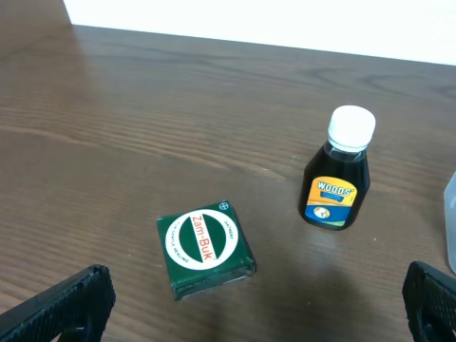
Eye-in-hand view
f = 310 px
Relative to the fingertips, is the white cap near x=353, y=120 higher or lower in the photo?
The white cap near x=353, y=120 is higher in the photo.
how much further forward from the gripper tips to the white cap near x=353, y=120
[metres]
Something like 0.138 m.
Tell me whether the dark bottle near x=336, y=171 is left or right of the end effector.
Looks like right.
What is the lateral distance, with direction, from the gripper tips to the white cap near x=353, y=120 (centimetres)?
7.2 cm to the right, more or less.
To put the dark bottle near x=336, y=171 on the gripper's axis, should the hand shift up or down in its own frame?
It's down.
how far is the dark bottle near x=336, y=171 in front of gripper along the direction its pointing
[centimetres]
14.1 cm.
